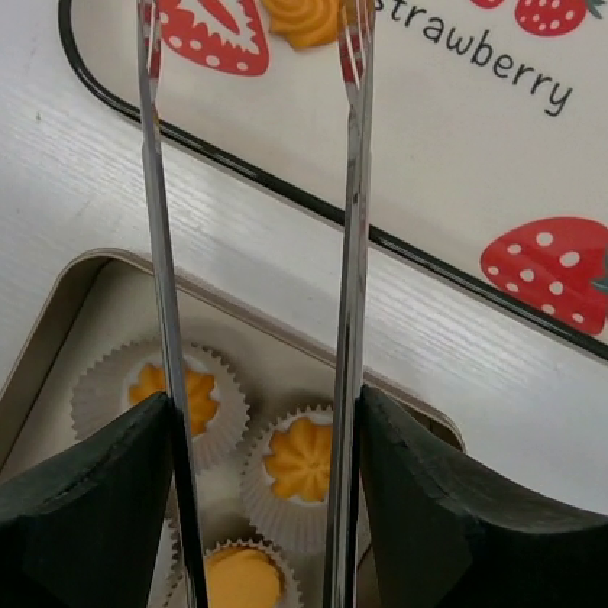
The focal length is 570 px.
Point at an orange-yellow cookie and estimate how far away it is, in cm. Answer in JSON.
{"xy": [301, 459], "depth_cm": 27.6}
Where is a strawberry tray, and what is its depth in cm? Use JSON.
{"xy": [472, 151], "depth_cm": 27.5}
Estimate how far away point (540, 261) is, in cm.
28.2
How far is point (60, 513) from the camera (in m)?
0.074
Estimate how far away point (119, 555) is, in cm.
9.8
